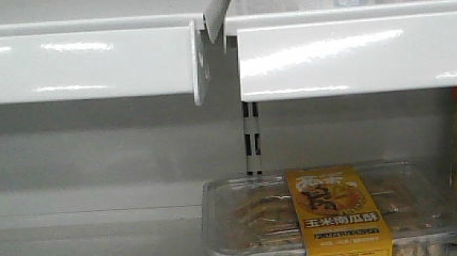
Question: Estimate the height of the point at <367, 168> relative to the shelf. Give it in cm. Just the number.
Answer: 8.9

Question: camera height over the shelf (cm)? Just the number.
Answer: 32.9

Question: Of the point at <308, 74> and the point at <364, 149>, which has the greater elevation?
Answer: point at <308, 74>

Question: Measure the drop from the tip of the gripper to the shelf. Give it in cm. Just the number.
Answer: 25.0

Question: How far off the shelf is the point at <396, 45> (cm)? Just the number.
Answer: 28.3

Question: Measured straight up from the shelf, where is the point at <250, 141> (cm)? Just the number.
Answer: 9.7

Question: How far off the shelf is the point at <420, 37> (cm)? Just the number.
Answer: 28.5

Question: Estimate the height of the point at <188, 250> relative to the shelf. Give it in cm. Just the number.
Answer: 0.0

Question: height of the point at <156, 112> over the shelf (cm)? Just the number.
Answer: 14.1

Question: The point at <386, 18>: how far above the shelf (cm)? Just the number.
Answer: 29.2

